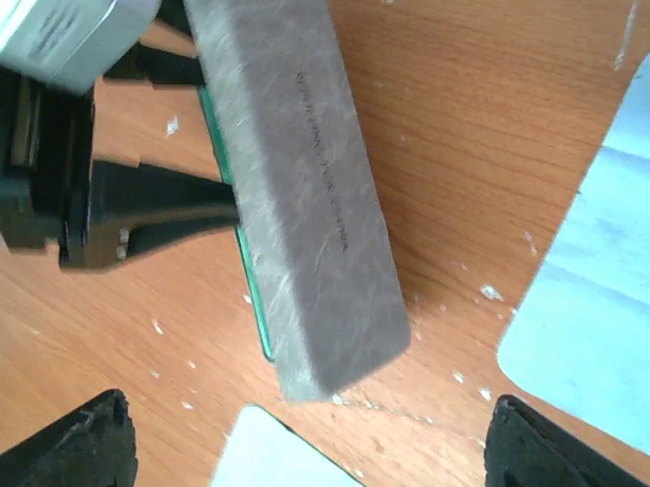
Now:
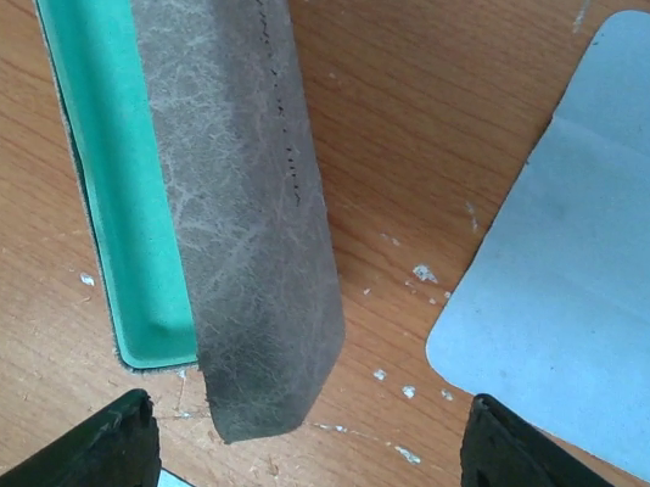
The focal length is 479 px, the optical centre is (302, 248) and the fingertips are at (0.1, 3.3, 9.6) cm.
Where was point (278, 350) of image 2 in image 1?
[308, 345]
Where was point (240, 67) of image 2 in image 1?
[283, 175]
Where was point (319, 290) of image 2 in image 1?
[368, 308]
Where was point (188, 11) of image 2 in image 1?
[247, 153]
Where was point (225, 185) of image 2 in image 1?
[273, 248]
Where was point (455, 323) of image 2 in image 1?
[522, 336]
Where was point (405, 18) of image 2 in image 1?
[458, 85]
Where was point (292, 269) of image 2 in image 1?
[330, 295]
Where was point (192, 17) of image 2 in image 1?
[249, 156]
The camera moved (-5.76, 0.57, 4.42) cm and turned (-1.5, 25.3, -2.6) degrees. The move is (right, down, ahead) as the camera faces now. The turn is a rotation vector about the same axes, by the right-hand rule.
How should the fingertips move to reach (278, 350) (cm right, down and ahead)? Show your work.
In image 1: (308, 345)
Lens distortion: small
Corrected for the turn = (308, 345) rotated by (1.5, -25.3, 2.6) degrees = (79, 336)
Shift in x = 79 - 278 = -199 px
Pixels from centre = 79 - 302 = -223 px
Depth = (focal length · move right - pixels from centre · move ahead) / shift = (479 · (-5.76) - (-223) · 4.42) / (-199) = (-2759.04 - (-985.66)) / (-199) = -1773.38 / (-199) = 8.9 cm
Right of the camera = (x - centre x) · depth / focal length = (278 - 302) · 8.9 / 479 = -0.4 cm
Down from the camera = (y - centre y) · depth / focal length = (350 - 248) · 8.9 / 479 = 1.9 cm
Offset = (right, down, depth) - fingertips = (-0.4, 1.9, 8.9) - (0.1, 3.3, 9.6) = (-0.5, -1.4, -0.7) cm
Would the fingertips close on that exact spot? maybe
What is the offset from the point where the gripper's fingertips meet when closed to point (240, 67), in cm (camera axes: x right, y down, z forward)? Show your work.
In image 1: (283, 175)
Lens distortion: small
Corrected for the turn = (283, 175) rotated by (1.5, -25.3, 2.6) degrees = (56, 146)
Shift in x = 56 - 240 = -184 px
Pixels from centre = 56 - 302 = -246 px
Depth = (focal length · move right - pixels from centre · move ahead) / shift = (479 · (-5.76) - (-246) · 4.42) / (-184) = (-2759.04 - (-1087.32)) / (-184) = -1671.72 / (-184) = 9.1 cm
Right of the camera = (x - centre x) · depth / focal length = (240 - 302) · 9.1 / 479 = -1.2 cm
Down from the camera = (y - centre y) · depth / focal length = (67 - 248) · 9.1 / 479 = -3.4 cm
Offset = (right, down, depth) - fingertips = (-1.2, -3.4, 9.1) - (0.1, 3.3, 9.6) = (-1.3, -6.7, -0.5) cm
Would the fingertips close on that exact spot? no
